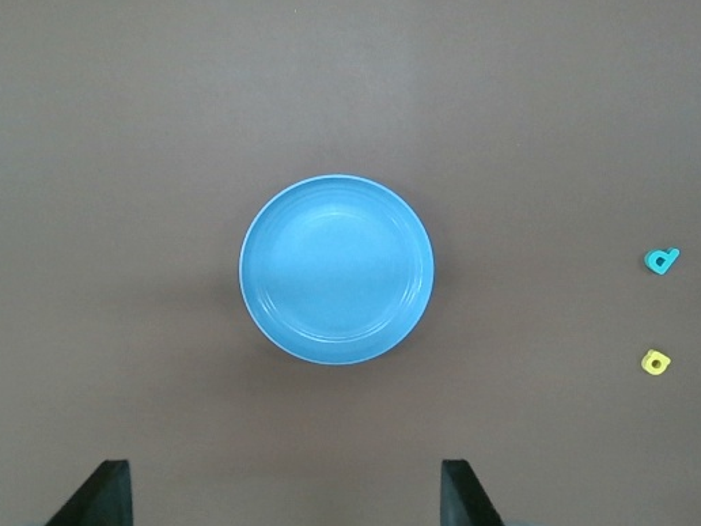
> Kindly provide the distance between the spot at (226, 374) and the spot at (477, 150). Use cm.
35.7
> i need the depth for the spot at (367, 163)
Use cm.
54.1
> Give the depth of the spot at (572, 44) relative to the camera. Use cm.
53.4
> Looking at this photo, what's the depth of the spot at (226, 374)? Use cm.
57.0
> At what distance from the camera does the spot at (477, 150) appear? Use cm.
54.7
> Depth to the spot at (185, 386), please. Use cm.
56.9
